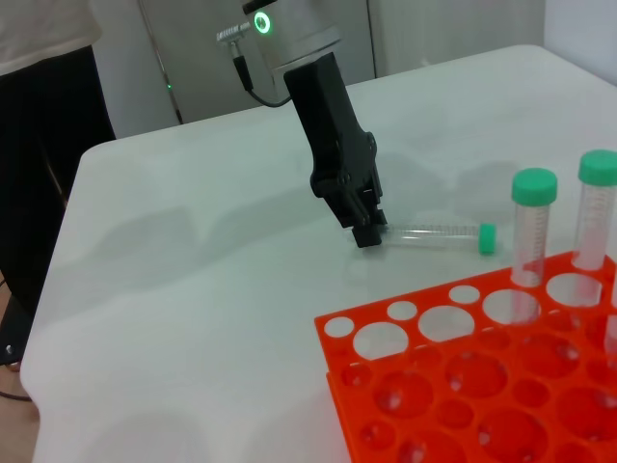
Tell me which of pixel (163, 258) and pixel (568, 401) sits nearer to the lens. It looks like pixel (568, 401) is nearer.
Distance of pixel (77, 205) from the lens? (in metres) It's 0.635 m away.
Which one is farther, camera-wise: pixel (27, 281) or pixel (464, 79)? It's pixel (27, 281).
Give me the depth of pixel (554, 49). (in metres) It's roughly 0.775 m from the lens.
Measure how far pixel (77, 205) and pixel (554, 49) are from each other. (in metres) approx 0.625 m
